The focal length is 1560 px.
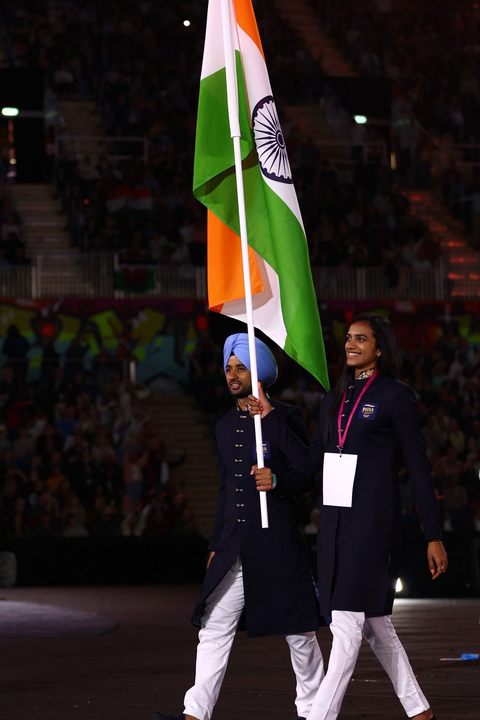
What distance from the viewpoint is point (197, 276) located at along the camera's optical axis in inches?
1021

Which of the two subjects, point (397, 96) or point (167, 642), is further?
point (397, 96)

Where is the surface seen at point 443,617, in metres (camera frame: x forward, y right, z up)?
(15.57, 2.01, -2.55)

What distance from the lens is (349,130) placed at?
31492 millimetres

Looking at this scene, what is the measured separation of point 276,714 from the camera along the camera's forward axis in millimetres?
8492

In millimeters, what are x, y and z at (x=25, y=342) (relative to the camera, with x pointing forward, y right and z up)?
(24814, -3409, 271)

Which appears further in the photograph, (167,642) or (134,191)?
(134,191)

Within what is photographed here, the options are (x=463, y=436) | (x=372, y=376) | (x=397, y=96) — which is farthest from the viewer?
(x=397, y=96)

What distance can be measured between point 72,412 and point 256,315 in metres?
15.1

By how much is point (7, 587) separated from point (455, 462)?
22.5ft

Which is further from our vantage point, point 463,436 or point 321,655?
point 463,436

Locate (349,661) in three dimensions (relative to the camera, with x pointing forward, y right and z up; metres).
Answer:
(7.06, 0.49, -1.35)

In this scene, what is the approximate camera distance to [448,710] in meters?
8.61

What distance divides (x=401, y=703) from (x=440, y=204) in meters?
23.5

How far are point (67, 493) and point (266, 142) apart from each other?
1334cm

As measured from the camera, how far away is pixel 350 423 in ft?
23.7

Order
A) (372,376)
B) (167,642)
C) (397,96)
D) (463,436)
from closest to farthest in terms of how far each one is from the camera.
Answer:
(372,376) < (167,642) < (463,436) < (397,96)

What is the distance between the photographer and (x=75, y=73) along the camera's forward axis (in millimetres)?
31793

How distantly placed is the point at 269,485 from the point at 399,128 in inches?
982

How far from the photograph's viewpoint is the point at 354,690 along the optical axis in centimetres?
963

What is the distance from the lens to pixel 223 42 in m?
8.04

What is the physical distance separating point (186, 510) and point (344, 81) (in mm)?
14086

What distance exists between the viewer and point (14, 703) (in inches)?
354
